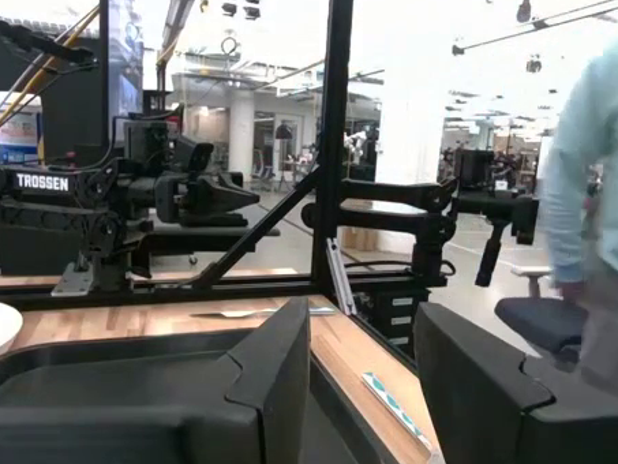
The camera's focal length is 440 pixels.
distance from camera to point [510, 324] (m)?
It's roughly 2.088 metres from the lens.
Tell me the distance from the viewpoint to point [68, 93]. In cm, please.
Maybe 134.8 centimetres.
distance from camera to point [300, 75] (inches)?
Roughly 219.5 inches from the viewpoint.
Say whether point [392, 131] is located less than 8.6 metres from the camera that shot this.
yep
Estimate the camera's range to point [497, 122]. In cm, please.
549.8 centimetres.
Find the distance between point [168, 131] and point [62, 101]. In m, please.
Around 0.905 metres, point to point.
